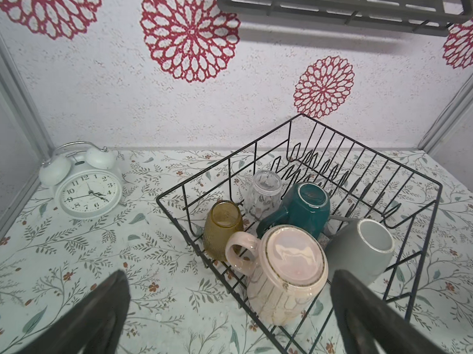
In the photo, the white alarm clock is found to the left of the gripper.
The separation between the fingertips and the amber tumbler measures 0.242 m.
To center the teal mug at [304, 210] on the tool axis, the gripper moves 0.101 m right and 0.121 m down.
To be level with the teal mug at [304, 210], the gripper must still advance 0.193 m.
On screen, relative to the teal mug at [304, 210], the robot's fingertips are lower.
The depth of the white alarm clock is 0.345 m.
